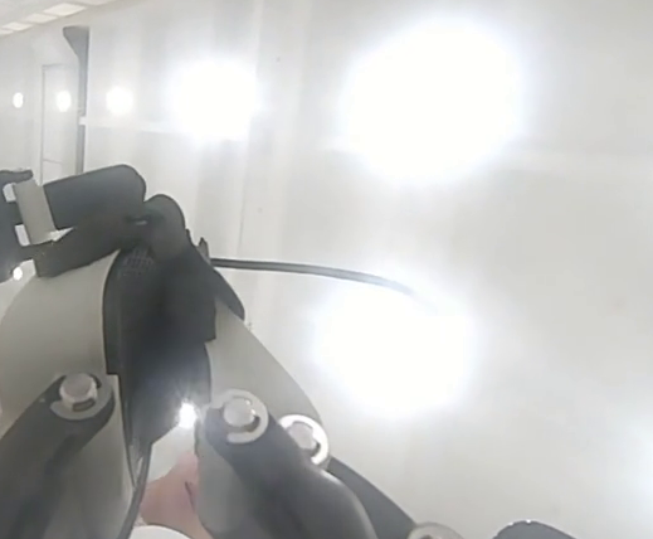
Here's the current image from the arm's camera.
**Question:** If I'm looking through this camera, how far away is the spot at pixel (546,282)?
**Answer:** 236.1 centimetres.

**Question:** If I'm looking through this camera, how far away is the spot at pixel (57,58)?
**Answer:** 499.7 centimetres.

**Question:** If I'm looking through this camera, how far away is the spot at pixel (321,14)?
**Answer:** 293.7 centimetres.

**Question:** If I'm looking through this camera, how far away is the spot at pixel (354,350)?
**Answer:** 292.3 centimetres.

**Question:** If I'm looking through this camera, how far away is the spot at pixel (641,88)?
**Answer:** 211.8 centimetres.

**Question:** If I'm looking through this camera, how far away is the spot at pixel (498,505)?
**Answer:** 262.9 centimetres.

